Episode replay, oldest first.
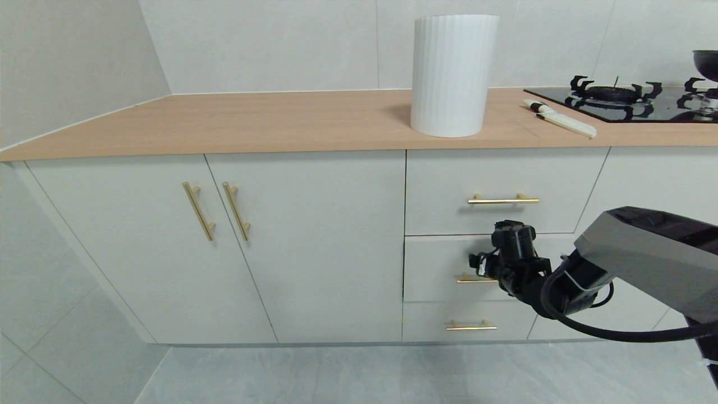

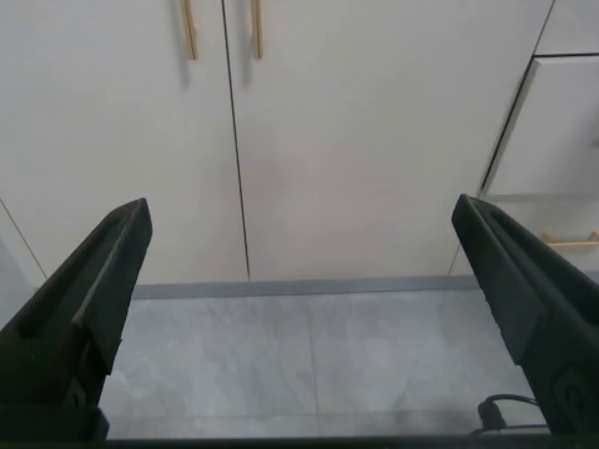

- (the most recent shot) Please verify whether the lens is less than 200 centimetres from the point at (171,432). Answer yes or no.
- yes
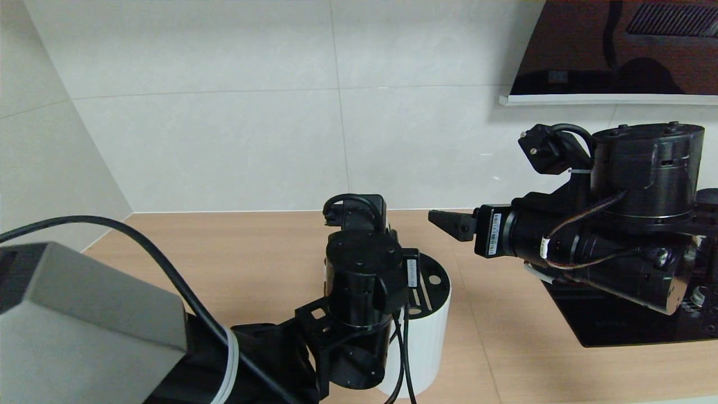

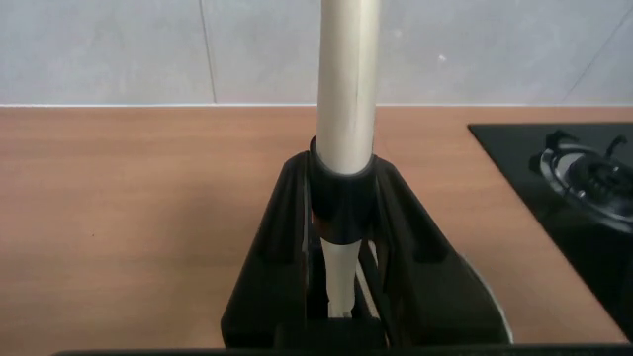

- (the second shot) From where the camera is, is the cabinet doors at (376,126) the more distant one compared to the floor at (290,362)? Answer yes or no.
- no
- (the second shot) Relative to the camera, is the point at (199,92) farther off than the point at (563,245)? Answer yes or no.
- no
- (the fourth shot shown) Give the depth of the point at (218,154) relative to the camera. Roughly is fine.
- about 52 centimetres
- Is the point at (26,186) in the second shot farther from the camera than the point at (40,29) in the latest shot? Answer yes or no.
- yes
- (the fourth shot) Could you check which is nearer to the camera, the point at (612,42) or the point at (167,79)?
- the point at (167,79)
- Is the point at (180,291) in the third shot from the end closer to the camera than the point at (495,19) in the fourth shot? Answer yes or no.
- no
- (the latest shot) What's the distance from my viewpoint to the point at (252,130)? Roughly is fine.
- about 57 centimetres
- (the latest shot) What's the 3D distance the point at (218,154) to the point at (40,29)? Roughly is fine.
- about 34 centimetres
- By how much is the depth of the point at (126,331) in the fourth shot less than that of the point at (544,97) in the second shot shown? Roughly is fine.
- 28 centimetres
